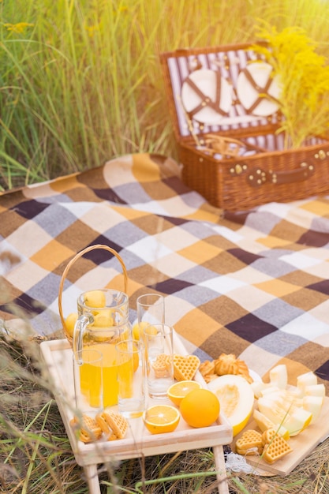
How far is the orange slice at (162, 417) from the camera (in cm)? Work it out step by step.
Endpoints: (144, 419), (180, 419)
Real size ≈ 8.3 cm
Size in the image = 180 − 144 = 36 px
Focal length ≈ 670 px
Distance = focal length × real size ÷ size in the image = 670 × 8.3 ÷ 36 = 154.5 cm
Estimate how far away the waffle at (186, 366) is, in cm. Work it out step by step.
Endpoints: (173, 365), (200, 365)
Real size ≈ 7.2 cm
Size in the image = 200 − 173 = 27 px
Distance = focal length × real size ÷ size in the image = 670 × 7.2 ÷ 27 = 178.7 cm
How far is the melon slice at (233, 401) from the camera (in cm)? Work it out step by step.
Endpoints: (217, 377), (243, 428)
Real size ≈ 16.7 cm
Size in the image = √((243 − 217)² + (428 − 377)²) = 57 px
Distance = focal length × real size ÷ size in the image = 670 × 16.7 ÷ 57 = 196.3 cm
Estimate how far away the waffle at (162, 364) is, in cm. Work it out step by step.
Endpoints: (161, 353), (161, 378)
Real size ≈ 6.3 cm
Size in the image = 378 − 353 = 25 px
Distance = focal length × real size ÷ size in the image = 670 × 6.3 ÷ 25 = 168.8 cm
